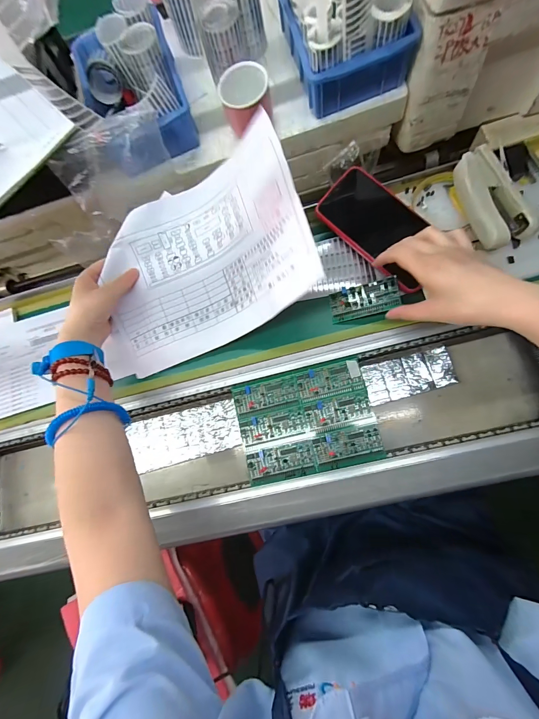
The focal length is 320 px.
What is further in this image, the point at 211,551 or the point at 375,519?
the point at 211,551

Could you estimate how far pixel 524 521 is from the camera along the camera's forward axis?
448 mm

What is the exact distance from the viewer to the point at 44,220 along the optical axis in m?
0.514

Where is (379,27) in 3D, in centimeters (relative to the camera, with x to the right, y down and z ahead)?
(12.1, -36.1, 35.6)

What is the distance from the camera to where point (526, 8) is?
13.53 inches

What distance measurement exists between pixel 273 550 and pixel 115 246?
495mm

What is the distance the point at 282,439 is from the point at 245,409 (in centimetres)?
6.2

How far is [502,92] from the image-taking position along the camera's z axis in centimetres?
43.5

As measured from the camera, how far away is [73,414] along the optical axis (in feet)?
1.022

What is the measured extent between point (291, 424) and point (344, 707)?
264 mm

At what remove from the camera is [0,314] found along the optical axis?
0.480m

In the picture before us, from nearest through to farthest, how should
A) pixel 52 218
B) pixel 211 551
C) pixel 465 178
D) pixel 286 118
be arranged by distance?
pixel 465 178
pixel 286 118
pixel 52 218
pixel 211 551

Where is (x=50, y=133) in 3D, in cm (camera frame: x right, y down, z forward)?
(-26.3, -27.1, 39.4)

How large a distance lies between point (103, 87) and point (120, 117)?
0.659ft

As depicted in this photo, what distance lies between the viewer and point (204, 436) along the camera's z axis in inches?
20.02

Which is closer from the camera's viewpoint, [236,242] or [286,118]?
[236,242]

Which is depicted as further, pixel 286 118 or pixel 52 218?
pixel 52 218

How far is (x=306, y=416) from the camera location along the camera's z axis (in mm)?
393

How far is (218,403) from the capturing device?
20.16 inches

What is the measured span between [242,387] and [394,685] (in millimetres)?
300

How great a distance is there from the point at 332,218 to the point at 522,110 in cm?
31.5

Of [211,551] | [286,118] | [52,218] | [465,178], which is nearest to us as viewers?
[465,178]

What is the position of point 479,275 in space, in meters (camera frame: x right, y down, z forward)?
(0.185, -0.073, 0.278)
